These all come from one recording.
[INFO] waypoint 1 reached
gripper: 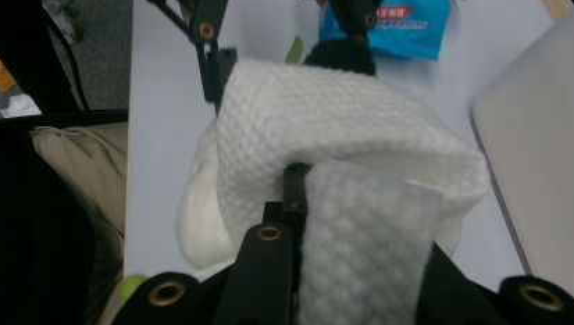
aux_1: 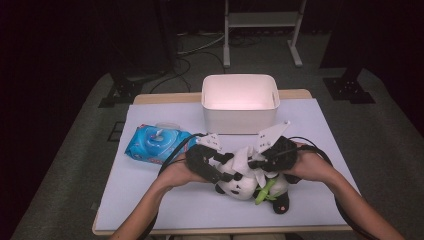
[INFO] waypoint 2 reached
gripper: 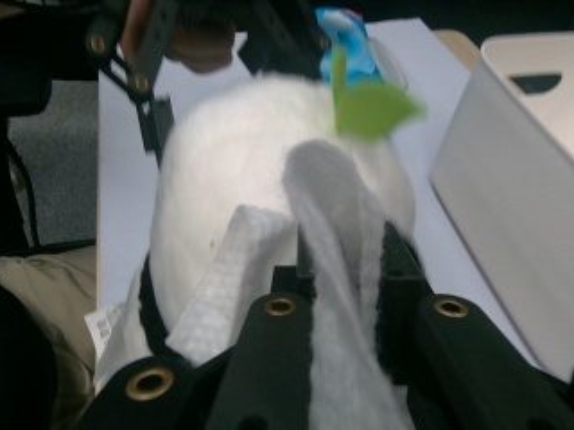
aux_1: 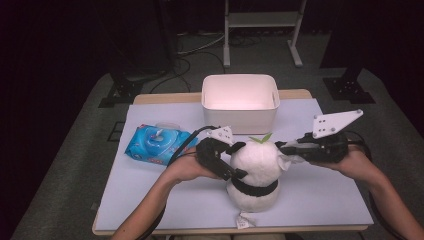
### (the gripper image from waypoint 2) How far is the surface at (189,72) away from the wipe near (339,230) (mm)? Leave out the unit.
476

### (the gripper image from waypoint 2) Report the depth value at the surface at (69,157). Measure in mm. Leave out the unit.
1336

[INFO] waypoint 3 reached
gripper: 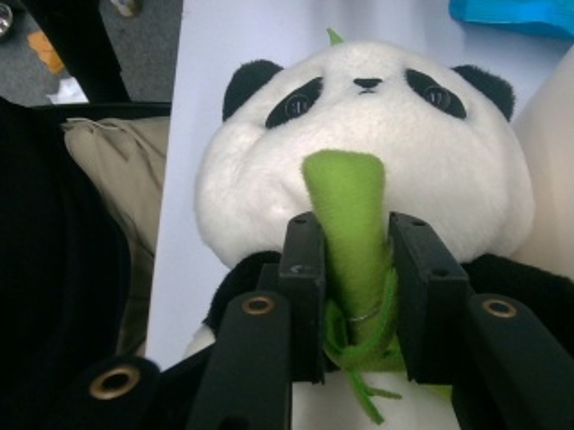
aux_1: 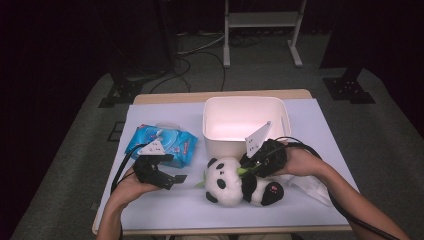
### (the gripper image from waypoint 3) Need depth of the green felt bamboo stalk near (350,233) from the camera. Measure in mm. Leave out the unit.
90

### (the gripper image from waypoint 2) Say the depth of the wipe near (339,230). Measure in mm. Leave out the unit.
93

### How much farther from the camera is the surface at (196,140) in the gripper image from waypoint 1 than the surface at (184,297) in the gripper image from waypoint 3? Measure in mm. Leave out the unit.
41

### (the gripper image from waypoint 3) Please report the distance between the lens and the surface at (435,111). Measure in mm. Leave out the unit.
127

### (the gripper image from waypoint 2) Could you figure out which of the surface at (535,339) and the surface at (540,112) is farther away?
surface at (540,112)

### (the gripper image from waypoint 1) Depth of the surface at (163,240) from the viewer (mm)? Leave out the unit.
231

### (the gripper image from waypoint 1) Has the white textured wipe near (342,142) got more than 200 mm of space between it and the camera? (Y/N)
N

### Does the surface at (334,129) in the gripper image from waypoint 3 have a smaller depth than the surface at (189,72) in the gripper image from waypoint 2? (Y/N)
Y

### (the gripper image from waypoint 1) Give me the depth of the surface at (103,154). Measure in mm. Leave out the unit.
351

